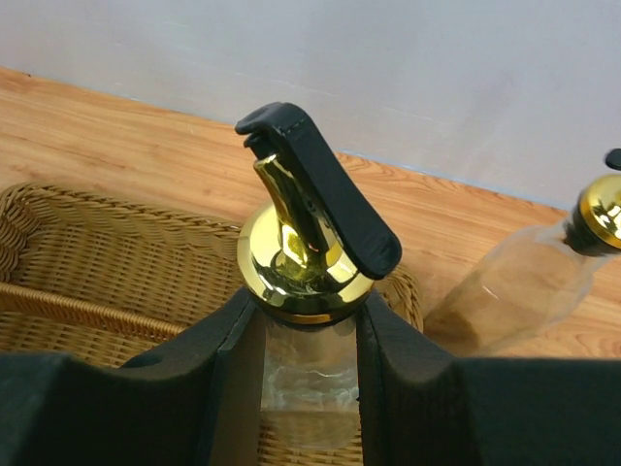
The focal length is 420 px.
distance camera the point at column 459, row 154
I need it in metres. 0.449 metres.
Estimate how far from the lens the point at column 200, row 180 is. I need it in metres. 0.477 metres.
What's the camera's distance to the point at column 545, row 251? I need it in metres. 0.207 metres.
